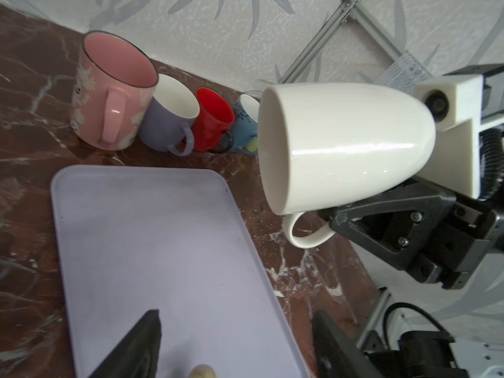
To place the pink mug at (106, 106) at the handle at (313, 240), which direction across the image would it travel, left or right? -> right
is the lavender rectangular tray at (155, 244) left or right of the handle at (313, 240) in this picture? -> left
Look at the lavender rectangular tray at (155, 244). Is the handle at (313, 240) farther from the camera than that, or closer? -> closer
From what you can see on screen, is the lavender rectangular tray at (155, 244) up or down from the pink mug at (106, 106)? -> down
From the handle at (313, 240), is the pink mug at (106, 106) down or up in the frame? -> up
